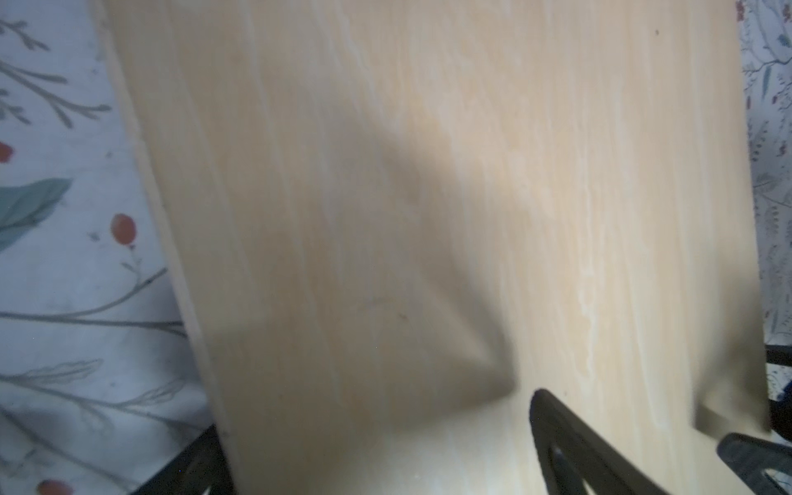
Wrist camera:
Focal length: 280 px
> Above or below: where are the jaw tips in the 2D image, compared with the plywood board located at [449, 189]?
Below
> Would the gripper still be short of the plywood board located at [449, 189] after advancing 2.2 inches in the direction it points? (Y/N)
N
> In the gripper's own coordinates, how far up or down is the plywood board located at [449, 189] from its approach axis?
Up: 2.4 inches
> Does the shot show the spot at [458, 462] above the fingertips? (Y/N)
N
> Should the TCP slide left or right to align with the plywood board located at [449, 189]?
Right
